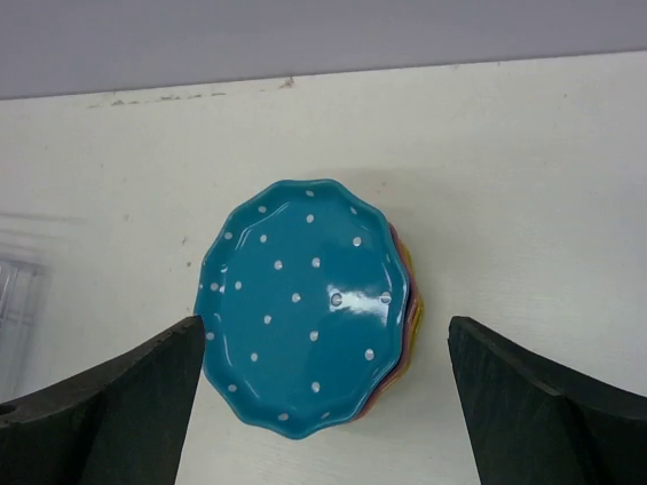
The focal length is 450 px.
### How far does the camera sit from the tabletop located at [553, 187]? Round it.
0.37 m

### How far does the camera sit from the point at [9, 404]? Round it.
0.08 m

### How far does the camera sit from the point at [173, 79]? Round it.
0.52 m

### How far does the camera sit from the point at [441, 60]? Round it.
0.42 m

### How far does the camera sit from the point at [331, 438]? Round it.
0.39 m

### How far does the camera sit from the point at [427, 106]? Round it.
0.42 m

